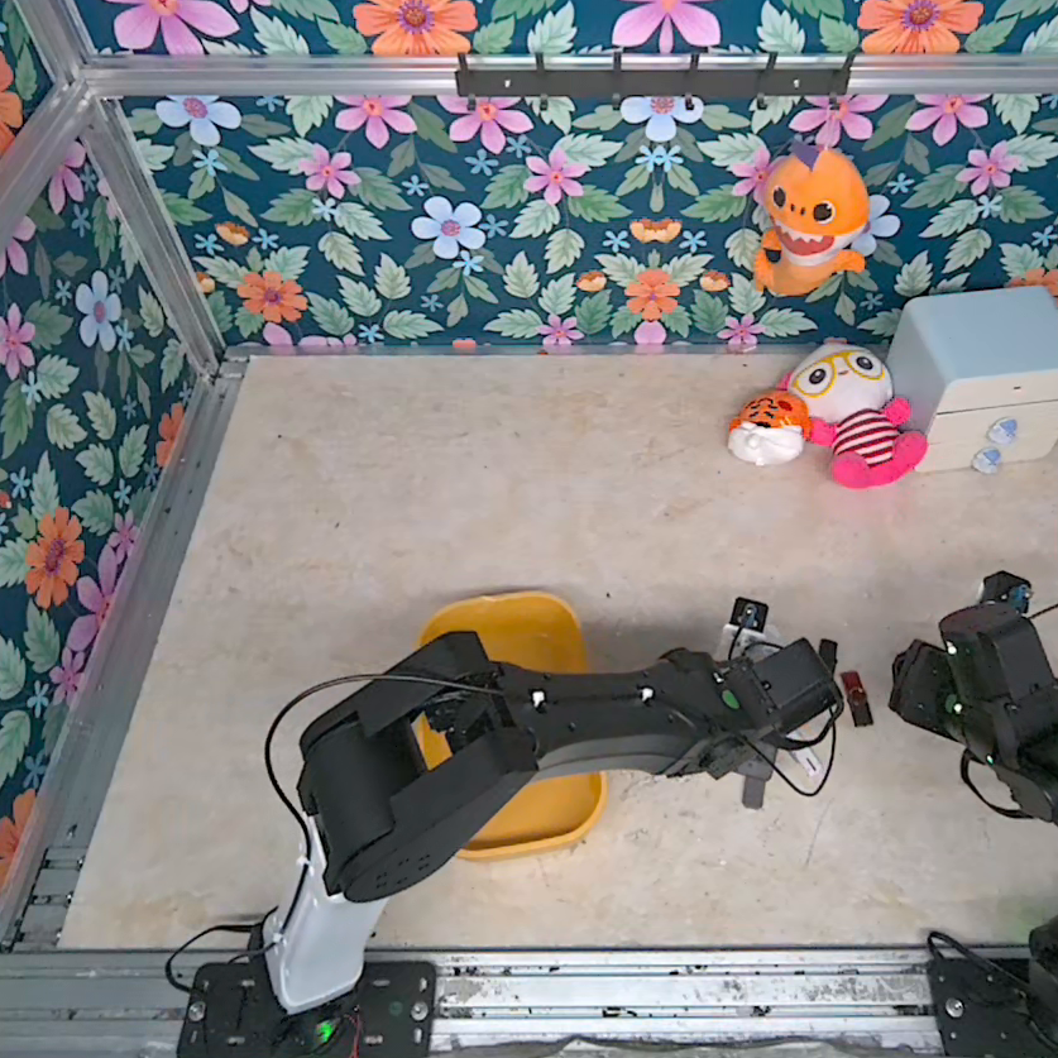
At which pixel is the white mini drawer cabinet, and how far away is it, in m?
(986, 379), 1.008 m
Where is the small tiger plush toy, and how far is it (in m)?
(771, 425), 1.076 m
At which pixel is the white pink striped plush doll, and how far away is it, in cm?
(842, 392), 109.4 cm
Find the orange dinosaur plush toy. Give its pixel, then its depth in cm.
(817, 201), 98.2 cm
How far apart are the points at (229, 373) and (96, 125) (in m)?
0.368
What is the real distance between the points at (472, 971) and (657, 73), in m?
0.852
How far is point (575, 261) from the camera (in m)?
1.164
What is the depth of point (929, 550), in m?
1.041
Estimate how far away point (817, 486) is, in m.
1.093
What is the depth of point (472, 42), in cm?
94.5
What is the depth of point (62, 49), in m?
0.919
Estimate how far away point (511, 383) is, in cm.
120.7
